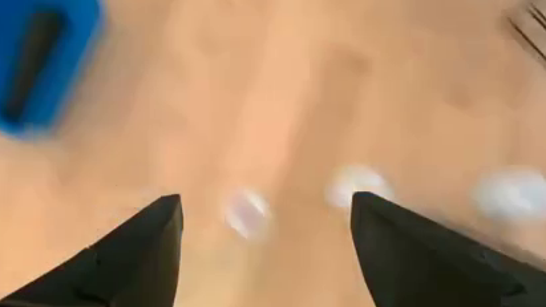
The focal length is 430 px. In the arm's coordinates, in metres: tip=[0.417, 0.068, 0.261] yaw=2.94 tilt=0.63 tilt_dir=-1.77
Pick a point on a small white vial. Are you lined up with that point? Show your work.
Small white vial: pixel (246, 211)
Going straight down, the gripper lands at: (242, 242)
Error right in the image ~ 0.003 m
Error up in the image ~ 0.025 m
Image right, in the arm's axes = (cos(yaw), sin(yaw)) = (cos(2.94), sin(2.94)) = (-0.980, 0.200)
Image up, in the arm's axes = (-sin(yaw), cos(yaw)) = (-0.200, -0.980)
Move = error right * image right + error up * image up = 0.003 * (-0.980, 0.200) + 0.025 * (-0.200, -0.980) = (-0.008, -0.024) m
Goal = tip + move = (0.417, 0.068) + (-0.008, -0.024) = (0.409, 0.044) m
Length of the move = sqrt((-0.008)**2 + (-0.024)**2) = 0.025 m
Lined up (within 0.02 m)? 0.025 >= 0.02, so no
